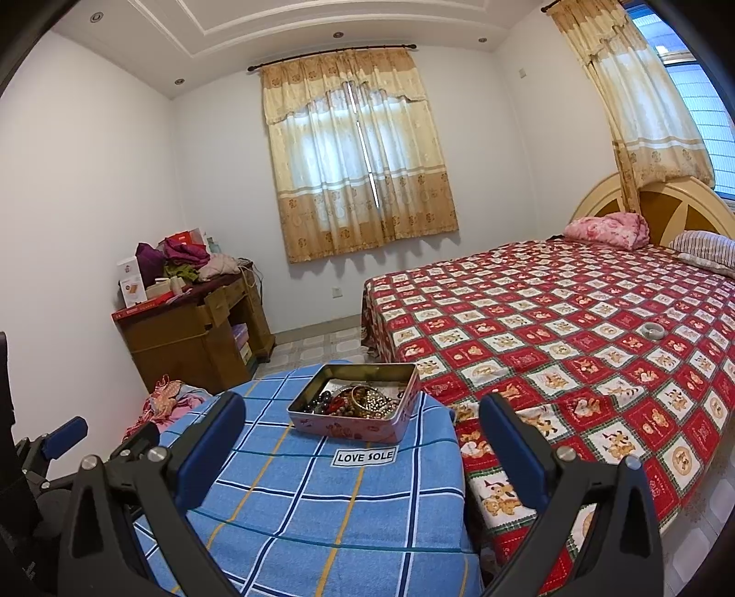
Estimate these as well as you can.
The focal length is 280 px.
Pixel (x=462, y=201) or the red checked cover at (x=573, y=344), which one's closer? the red checked cover at (x=573, y=344)
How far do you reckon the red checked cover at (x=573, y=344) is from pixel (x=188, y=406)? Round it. 5ft
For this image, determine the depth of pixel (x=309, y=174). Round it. 7ft
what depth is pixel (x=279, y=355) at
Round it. 7ft
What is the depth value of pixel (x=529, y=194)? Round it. 7ft
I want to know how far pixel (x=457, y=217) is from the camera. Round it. 8ft
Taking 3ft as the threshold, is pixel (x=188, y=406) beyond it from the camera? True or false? true
